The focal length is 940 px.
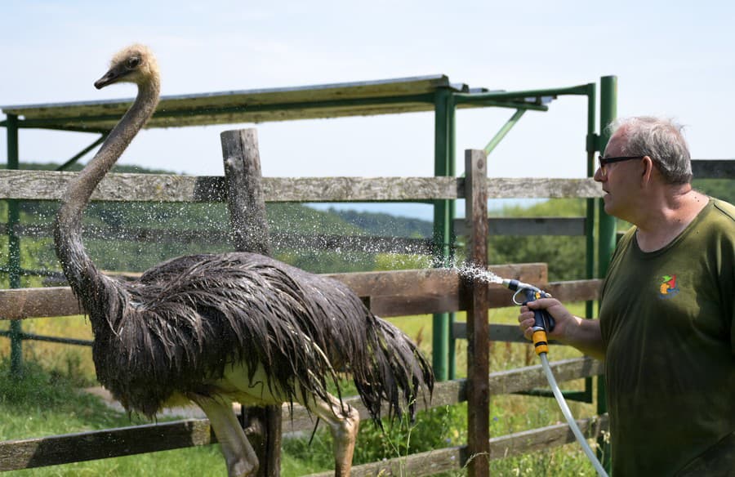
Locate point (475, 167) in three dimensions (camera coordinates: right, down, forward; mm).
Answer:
(567, -370, 4926)

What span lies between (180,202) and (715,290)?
7.14ft

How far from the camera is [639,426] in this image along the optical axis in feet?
9.29

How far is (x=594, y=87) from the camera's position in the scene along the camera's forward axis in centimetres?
609

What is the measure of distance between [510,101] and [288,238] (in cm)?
321

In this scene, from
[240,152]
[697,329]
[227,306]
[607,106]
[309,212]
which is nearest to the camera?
[697,329]

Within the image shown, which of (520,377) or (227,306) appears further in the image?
(520,377)

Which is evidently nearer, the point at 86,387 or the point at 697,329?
the point at 697,329

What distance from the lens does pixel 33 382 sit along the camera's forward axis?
18.3 feet

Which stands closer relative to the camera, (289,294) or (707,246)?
(707,246)

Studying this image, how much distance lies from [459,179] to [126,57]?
1.80 m

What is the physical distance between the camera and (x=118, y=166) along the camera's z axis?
11.0 m

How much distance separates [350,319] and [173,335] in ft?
2.36

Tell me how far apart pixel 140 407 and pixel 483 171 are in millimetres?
2357

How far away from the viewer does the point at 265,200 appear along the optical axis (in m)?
4.02

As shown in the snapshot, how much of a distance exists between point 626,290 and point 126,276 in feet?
9.39

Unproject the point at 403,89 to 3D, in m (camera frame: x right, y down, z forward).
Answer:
(0.24, -1.02, 6.44)

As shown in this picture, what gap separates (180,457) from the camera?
17.8 ft

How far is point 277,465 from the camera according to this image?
407 cm

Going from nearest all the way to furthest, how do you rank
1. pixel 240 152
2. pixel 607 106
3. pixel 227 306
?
pixel 227 306, pixel 240 152, pixel 607 106

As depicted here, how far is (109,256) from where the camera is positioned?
513 centimetres

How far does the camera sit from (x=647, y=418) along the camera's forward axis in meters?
2.80

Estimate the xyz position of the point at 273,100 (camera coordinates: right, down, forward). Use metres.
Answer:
(-0.70, -1.03, 7.04)
